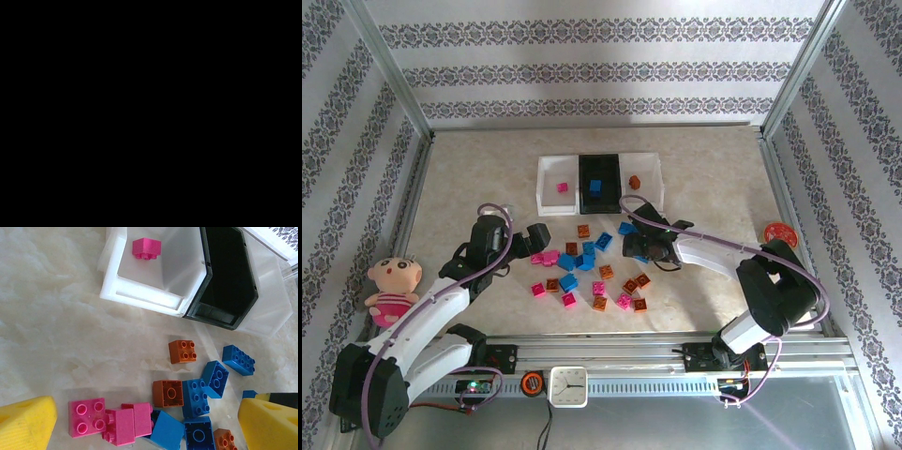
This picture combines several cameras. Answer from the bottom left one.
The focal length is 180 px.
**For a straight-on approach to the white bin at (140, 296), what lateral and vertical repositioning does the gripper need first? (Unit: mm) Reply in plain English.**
For a straight-on approach to the white bin at (140, 296), shift the end effector 9 millimetres to the left and 20 millimetres up.

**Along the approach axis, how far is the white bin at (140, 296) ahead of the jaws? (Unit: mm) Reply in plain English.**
For the fingertips to be even with the white bin at (140, 296), the arm must advance 158 millimetres.

